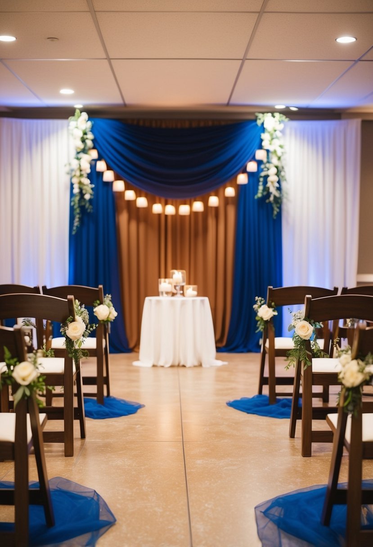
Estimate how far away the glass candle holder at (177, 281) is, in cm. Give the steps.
Endpoints: (177, 269), (178, 296)
Real span ≈ 31.7 cm
Apparent span = sqrt((178 - 177)^2 + (296 - 269)^2) = 27 px
Focal length ≈ 580 px
Distance from the camera = focal length * real span / apparent span = 580 * 31.7 / 27 = 681.0 cm
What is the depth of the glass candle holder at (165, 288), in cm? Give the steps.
Endpoints: (165, 278), (165, 296)
Real span ≈ 21.1 cm
Apparent span = 296 - 278 = 18 px
Distance from the camera = focal length * real span / apparent span = 580 * 21.1 / 18 = 679.9 cm
